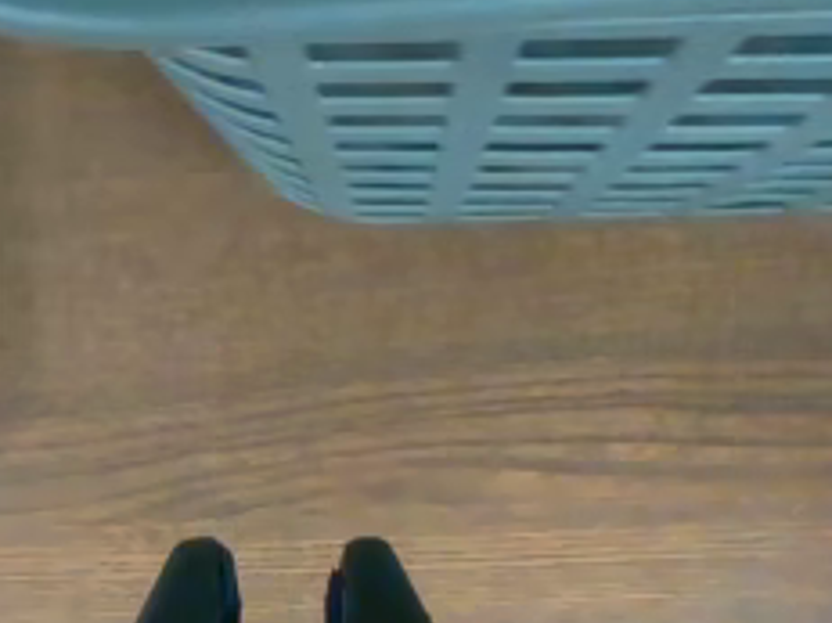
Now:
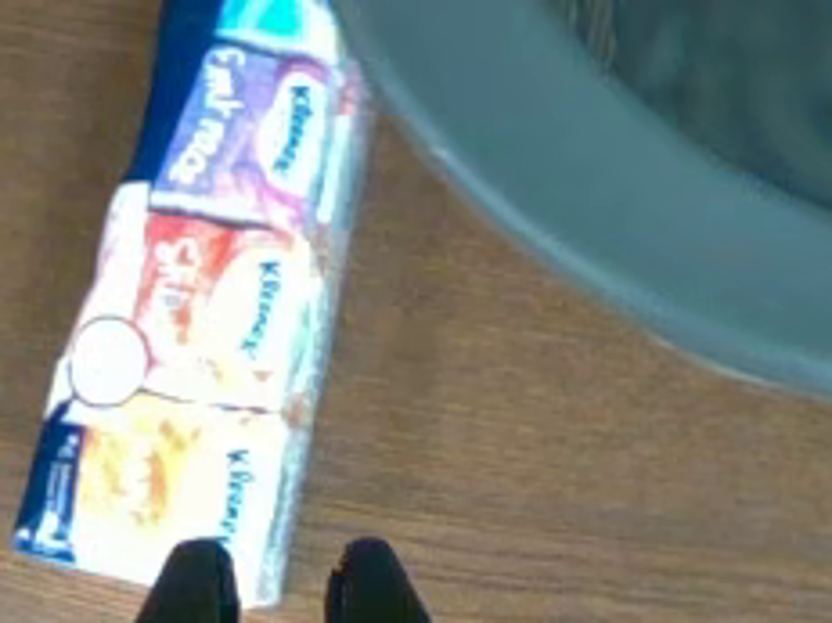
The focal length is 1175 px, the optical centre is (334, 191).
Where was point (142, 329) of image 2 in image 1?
out of view
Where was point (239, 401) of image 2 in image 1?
out of view
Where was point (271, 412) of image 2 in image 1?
out of view
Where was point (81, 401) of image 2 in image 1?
out of view
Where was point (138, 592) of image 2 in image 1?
out of view
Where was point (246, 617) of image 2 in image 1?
out of view
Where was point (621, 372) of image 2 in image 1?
[197, 250]
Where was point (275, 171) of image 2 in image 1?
out of view
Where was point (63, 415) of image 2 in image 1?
out of view
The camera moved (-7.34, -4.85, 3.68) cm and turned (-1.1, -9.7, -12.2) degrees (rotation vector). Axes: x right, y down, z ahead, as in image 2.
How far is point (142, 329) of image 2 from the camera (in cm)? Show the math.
Match in image 1: out of view, so can't triangulate
Depth by eye ≈ 34.5 cm
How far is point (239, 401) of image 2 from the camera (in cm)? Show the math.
Match in image 1: out of view, so can't triangulate
Depth by eye ≈ 33.7 cm
